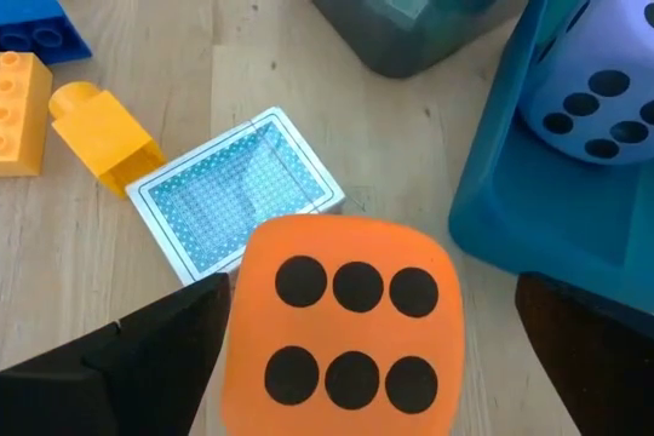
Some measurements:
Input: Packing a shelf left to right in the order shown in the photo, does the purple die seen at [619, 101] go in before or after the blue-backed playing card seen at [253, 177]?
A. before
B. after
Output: B.
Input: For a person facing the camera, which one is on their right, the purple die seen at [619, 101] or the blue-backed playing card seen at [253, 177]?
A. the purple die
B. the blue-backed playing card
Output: B.
